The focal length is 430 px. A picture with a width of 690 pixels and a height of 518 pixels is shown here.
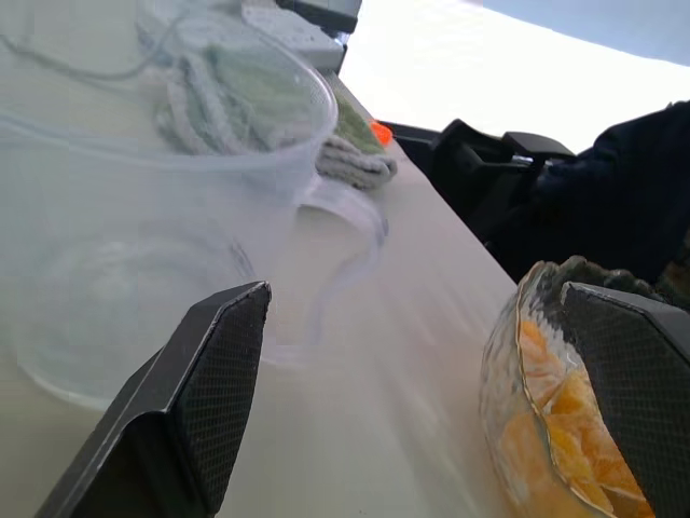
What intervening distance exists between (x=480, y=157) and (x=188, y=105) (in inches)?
27.39

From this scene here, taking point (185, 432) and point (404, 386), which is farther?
point (404, 386)

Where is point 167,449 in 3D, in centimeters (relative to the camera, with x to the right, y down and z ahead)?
(-2.3, 2.5, 5.7)

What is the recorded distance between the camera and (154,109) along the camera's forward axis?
0.26 metres

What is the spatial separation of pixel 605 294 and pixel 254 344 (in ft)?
0.24

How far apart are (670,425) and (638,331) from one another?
0.050 feet

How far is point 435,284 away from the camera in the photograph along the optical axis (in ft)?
0.89

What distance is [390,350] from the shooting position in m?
0.21

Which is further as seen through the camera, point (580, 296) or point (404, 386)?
point (404, 386)

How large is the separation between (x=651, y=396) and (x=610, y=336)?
0.52 inches

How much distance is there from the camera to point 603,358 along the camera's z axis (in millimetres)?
83

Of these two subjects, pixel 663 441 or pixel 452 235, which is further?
pixel 452 235

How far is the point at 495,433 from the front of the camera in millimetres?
171

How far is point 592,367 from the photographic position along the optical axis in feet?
0.28

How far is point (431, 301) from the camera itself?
256mm

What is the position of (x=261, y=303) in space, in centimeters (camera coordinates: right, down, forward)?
(-1.7, 1.0, 9.4)

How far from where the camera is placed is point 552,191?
32.27 inches

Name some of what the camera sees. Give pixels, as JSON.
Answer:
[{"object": "glass bowl", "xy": [538, 431]}]
